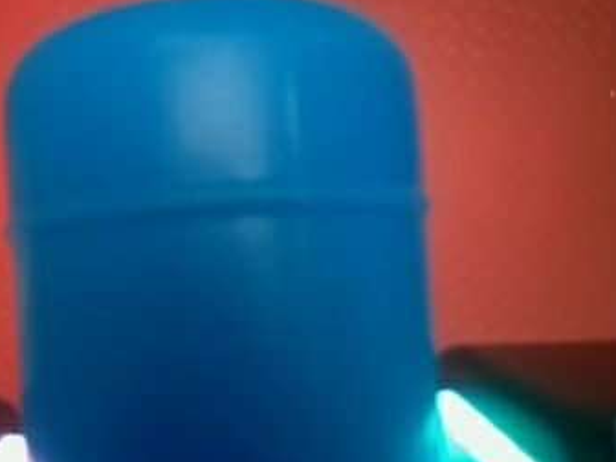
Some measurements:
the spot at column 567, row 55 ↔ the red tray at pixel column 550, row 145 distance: 4.3 cm.
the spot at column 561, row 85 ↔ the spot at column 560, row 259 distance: 8.0 cm.
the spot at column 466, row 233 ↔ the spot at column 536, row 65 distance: 8.4 cm.
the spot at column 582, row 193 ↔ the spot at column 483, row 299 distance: 6.7 cm.
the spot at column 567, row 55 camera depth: 28.8 cm.
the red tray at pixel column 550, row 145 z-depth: 28.7 cm.
